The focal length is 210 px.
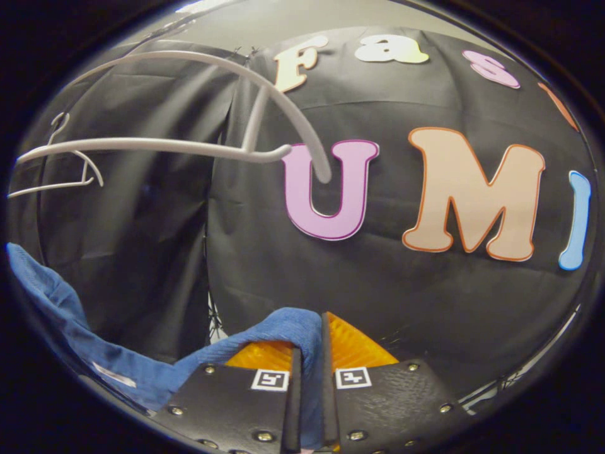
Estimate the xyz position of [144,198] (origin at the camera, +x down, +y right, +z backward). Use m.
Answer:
(-0.107, -0.503, -0.485)

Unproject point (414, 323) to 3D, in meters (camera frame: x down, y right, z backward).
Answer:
(0.268, 0.276, -0.387)

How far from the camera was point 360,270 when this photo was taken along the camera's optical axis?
0.463m

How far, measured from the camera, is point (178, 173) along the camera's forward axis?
1.878 ft

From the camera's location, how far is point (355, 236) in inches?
18.27

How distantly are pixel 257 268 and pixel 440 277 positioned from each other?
1.736 ft

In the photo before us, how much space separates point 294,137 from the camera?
528 millimetres

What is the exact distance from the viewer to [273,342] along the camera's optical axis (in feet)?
0.308

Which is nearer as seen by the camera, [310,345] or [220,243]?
[310,345]

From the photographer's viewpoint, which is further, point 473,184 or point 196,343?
point 196,343

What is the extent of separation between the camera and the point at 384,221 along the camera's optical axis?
0.420m

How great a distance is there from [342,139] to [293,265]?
405 millimetres

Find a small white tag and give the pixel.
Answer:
(113,375)

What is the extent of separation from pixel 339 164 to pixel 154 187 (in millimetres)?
571

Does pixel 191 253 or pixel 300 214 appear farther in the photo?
pixel 191 253

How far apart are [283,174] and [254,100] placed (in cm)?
39.3

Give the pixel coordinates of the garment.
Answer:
(63, 314)

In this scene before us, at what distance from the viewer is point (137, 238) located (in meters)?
0.483

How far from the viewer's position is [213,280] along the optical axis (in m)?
0.731
